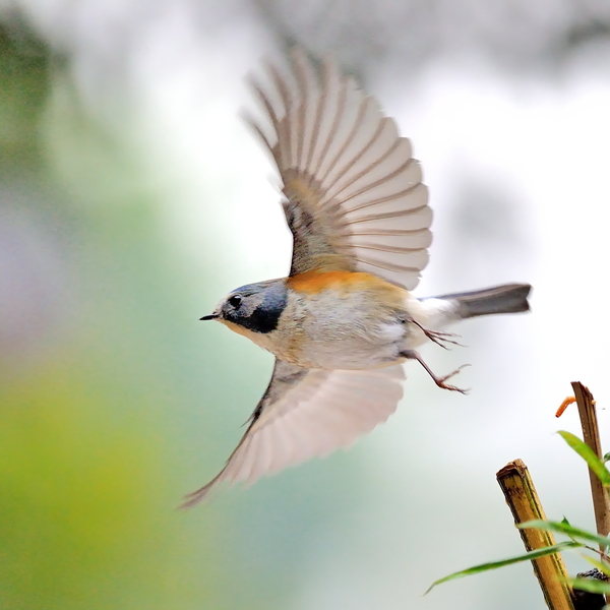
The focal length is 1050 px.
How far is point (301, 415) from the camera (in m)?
0.480
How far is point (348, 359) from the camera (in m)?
0.424
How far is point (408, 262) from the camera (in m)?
0.445
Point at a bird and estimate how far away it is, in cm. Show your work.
Location: (341, 273)
Opposite edges: (324, 452), (353, 82)
Span in pixels = sqrt((353 - 324)^2 + (452 - 82)^2) = 371 px
Real span: about 15.4 cm
Depth = focal length * real span / span in pixels = 1050 * 15.4 / 371 = 43.6 cm
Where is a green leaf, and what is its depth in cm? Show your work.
Location: (504, 563)
Opposite edges: (423, 594), (577, 543)
Span in pixels = sqrt((577 - 423)^2 + (594 - 543)^2) = 162 px
Real span: about 5.1 cm
Depth = focal length * real span / span in pixels = 1050 * 5.1 / 162 = 33.1 cm
